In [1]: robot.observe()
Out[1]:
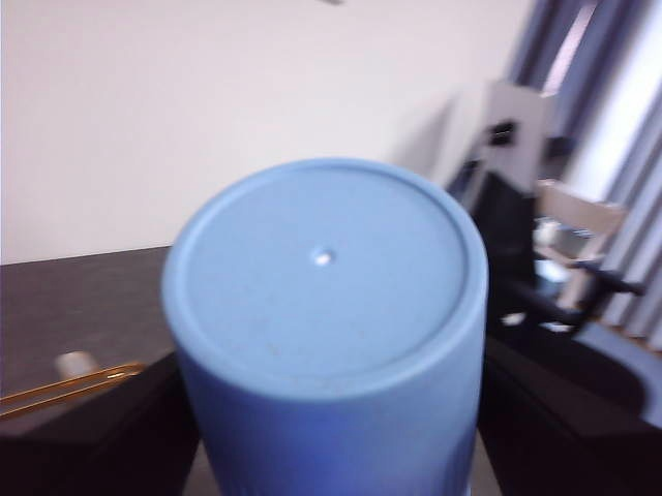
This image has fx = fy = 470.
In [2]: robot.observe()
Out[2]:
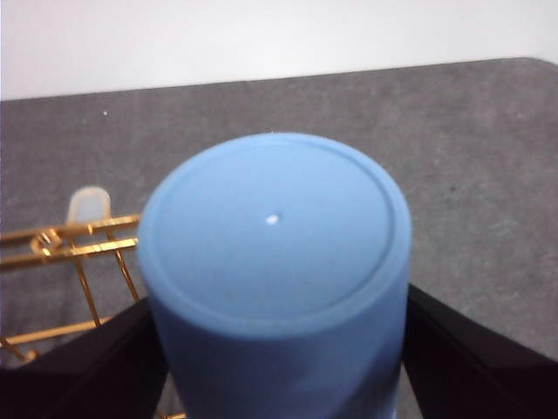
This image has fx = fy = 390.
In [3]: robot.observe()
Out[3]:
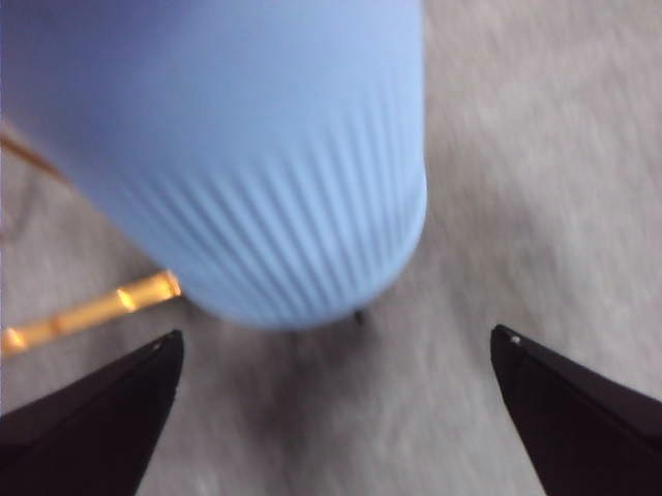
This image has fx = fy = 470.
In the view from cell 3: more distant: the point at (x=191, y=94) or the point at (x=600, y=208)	point at (x=600, y=208)
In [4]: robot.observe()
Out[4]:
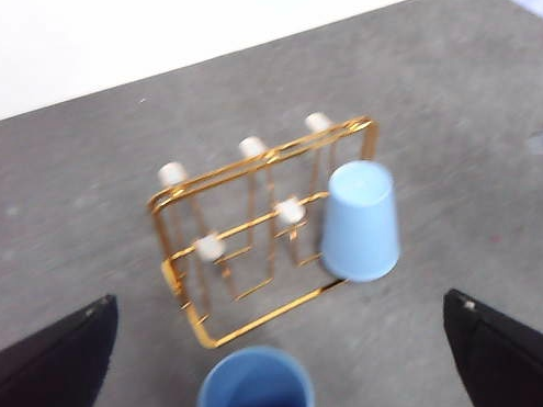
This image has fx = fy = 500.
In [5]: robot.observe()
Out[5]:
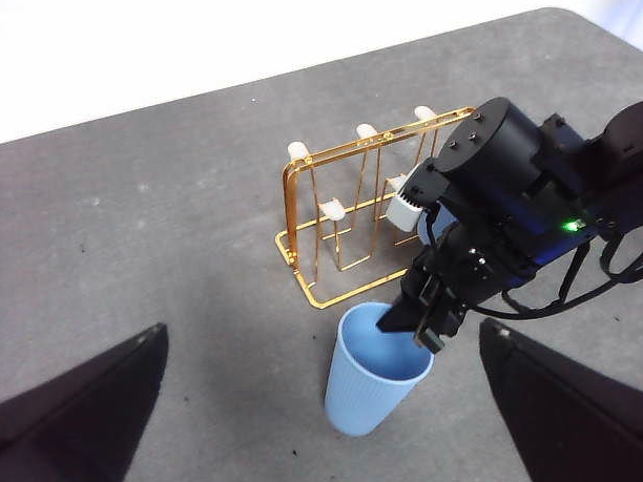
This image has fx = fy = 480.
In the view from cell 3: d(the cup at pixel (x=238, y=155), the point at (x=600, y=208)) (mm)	165
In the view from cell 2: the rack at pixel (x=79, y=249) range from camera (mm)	153
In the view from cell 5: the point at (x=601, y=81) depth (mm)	846
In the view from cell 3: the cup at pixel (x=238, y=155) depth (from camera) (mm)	70
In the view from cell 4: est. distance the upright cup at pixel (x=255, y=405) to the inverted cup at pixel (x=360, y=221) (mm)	193
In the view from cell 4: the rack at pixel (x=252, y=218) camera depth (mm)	619
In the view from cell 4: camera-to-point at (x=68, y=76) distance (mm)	757
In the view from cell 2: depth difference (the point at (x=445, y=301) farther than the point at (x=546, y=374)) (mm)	279
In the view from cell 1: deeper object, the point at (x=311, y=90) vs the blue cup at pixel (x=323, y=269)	point at (x=311, y=90)
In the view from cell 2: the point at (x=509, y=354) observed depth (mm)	82
